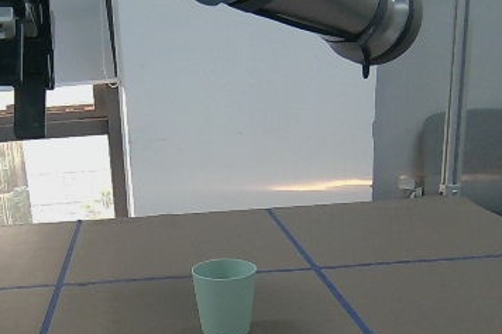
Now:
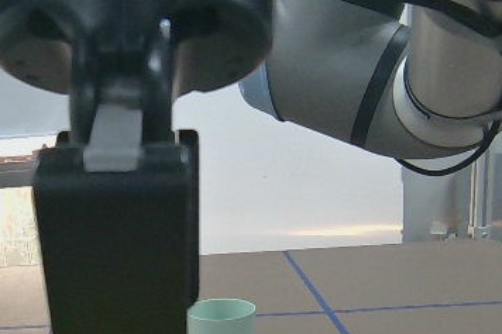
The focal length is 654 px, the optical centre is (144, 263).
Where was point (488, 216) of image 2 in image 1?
[459, 173]
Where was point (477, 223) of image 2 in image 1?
[448, 180]
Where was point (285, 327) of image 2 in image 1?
[277, 283]
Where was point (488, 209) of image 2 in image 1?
[459, 165]
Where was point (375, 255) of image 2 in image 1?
[354, 213]
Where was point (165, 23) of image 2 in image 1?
moved
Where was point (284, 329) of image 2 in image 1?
[275, 285]
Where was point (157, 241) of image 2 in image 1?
moved
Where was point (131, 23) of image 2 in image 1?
moved
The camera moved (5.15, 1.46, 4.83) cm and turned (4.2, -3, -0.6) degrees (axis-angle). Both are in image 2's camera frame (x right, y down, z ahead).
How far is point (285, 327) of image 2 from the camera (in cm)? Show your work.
Same point in image 1: (277, 283)
Lens distortion: small
With the camera's turn undone = (277, 283) rotated by (-4.2, 3, 0.6) degrees = (313, 333)
Shift in x = 313 - 285 = 28 px
Pixels from centre = 313 - 144 = 169 px
Depth = (focal length · move right - pixels from centre · move ahead) / shift = (654 · 5.15 - 169 · 4.83) / 28 = (3368.1 - 816.27) / 28 = 2551.83 / 28 = 91.1 cm
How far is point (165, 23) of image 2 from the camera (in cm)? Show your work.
Same point in image 1: it moved, so can't triangulate
Depth by eye ≈ 14.6 cm
